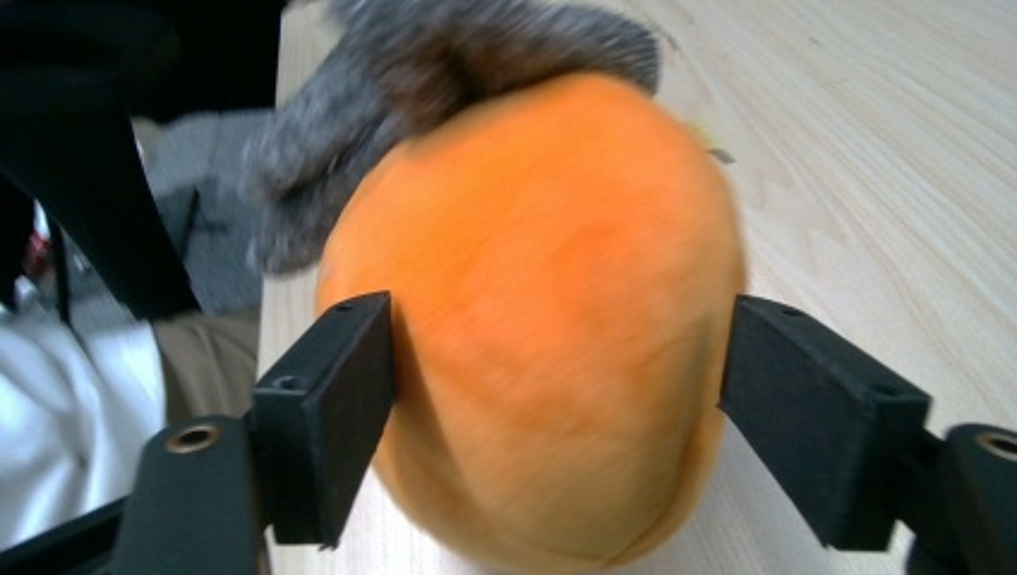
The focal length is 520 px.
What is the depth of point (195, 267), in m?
1.189
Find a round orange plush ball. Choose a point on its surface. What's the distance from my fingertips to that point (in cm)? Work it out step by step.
Where the fingertips would meet: at (549, 318), depth ≈ 11.2 cm
Round orange plush ball: at (538, 224), depth ≈ 11.6 cm
Forward = object depth − fingertip depth = 11.6 − 11.2 = 0.4 cm
Right of the fingertips ≈ -0.2 cm
Down from the fingertips ≈ -2.1 cm
Straight-line distance = √(forward² + right² + down²) = √(0.4² + (-0.2)² + (-2.1)²) = 2.1 cm
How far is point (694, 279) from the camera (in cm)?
9.5
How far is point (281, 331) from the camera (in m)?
0.225
